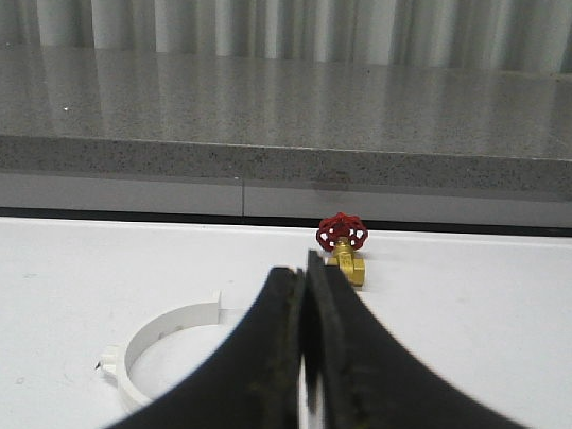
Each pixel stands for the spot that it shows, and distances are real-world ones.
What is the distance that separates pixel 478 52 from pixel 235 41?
504mm

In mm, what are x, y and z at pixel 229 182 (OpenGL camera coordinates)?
(-63, 37, -586)

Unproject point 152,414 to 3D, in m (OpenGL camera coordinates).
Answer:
(-0.016, -0.024, -0.066)

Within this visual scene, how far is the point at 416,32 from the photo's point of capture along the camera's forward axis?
1.044m

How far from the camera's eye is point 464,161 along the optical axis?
557 mm

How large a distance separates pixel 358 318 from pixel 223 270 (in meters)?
0.426

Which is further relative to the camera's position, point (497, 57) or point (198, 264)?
point (497, 57)

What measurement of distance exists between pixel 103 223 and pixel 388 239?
320 millimetres

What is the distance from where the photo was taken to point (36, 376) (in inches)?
15.08

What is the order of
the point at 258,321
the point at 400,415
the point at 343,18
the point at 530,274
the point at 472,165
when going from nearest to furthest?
the point at 400,415 → the point at 258,321 → the point at 530,274 → the point at 472,165 → the point at 343,18

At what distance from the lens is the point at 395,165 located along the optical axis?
1.852 feet

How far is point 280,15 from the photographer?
3.294 feet

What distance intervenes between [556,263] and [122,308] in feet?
1.399

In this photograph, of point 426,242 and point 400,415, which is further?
point 426,242

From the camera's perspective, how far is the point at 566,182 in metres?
0.565

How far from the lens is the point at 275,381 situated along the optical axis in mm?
75

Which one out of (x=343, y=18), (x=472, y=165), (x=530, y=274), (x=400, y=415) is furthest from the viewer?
(x=343, y=18)

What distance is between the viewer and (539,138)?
1.991 feet

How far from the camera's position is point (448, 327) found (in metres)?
0.442

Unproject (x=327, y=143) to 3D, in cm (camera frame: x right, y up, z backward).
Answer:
(4.6, 7.8, -57.2)

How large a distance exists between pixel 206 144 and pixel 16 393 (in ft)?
0.953

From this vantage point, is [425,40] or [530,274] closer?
[530,274]

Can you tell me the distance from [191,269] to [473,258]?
11.41 inches
